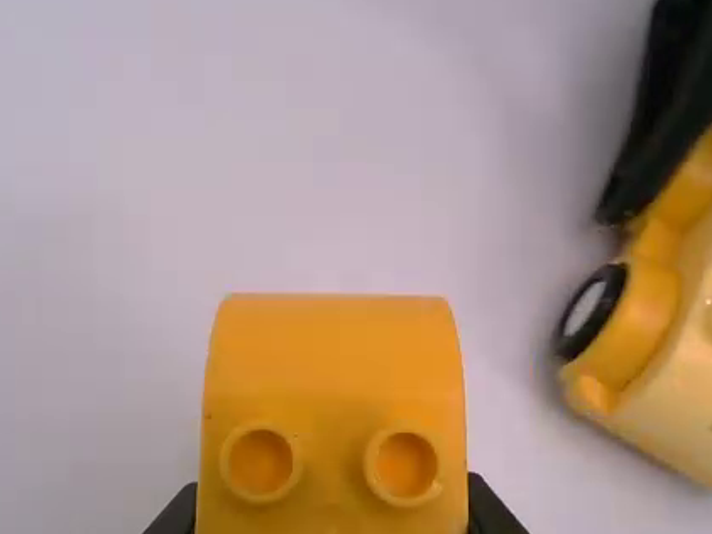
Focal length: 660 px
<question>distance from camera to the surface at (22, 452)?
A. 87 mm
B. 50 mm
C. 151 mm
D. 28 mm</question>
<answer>C.</answer>
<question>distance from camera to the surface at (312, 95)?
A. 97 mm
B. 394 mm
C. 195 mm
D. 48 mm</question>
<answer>C.</answer>
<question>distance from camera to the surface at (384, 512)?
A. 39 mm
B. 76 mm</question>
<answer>B.</answer>
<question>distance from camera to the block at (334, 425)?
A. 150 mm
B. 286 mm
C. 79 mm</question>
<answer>C.</answer>
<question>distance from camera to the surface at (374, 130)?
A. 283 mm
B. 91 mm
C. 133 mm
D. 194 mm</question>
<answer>D.</answer>
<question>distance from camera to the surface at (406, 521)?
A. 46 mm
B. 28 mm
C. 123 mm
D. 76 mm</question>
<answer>D.</answer>
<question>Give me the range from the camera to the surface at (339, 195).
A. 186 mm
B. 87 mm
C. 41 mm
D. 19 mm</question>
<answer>A.</answer>
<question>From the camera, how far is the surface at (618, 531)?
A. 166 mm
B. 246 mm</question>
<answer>A.</answer>
